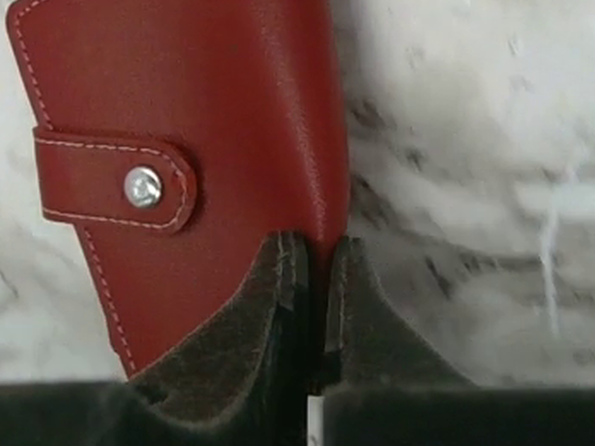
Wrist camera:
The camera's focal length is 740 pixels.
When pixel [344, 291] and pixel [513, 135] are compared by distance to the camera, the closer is pixel [344, 291].
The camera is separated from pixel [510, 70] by 149 mm.
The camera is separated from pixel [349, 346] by 89 mm.
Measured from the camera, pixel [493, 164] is 154 mm away.
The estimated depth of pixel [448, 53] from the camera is 153 mm.
